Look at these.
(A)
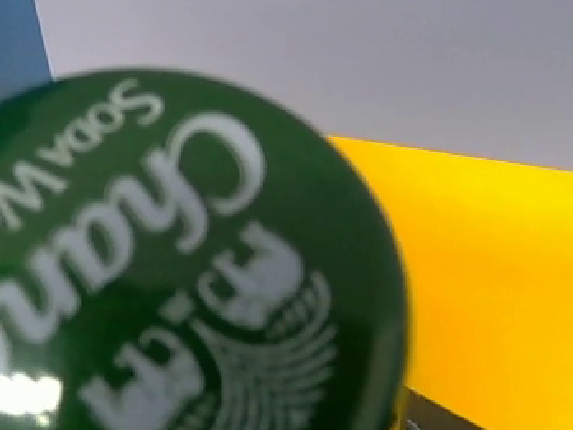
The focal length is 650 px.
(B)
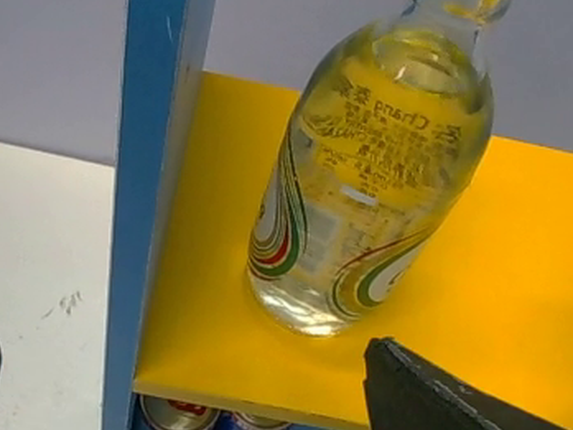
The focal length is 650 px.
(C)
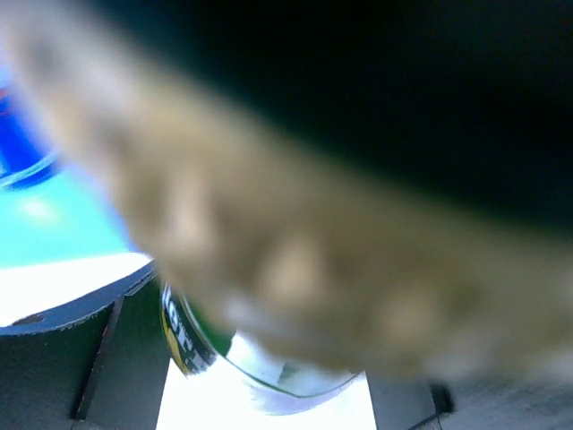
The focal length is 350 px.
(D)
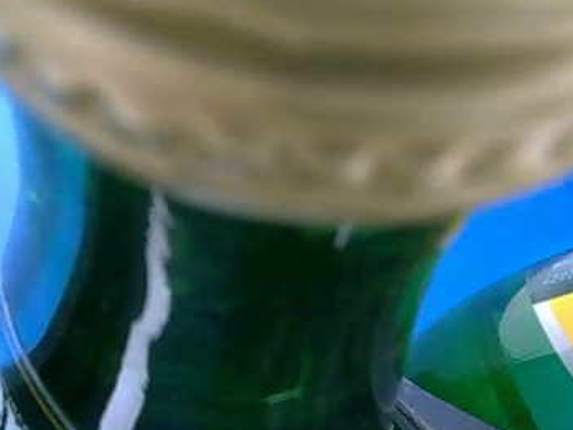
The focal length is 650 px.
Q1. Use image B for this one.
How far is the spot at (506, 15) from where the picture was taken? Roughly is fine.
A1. It's about 21 inches away.

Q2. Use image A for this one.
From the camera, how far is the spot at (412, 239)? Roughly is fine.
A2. 9 inches, roughly.

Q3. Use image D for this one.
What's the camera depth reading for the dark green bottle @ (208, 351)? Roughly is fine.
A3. 3 inches from the camera.

